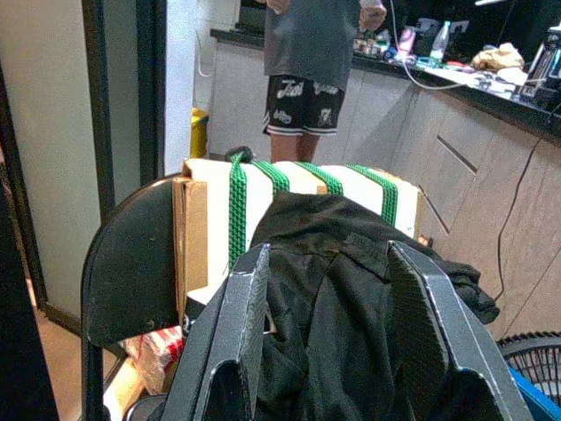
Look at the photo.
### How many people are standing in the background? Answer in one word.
One

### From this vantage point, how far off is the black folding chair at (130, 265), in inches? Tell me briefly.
Roughly 15.6 in.

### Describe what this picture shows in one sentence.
A gripper reaches towards dark crumpled fabric in front of a white box with green straps on a black chair, while a person in shorts stands behind near a cluttered counter.

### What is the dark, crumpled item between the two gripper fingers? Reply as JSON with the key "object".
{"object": "black garment"}

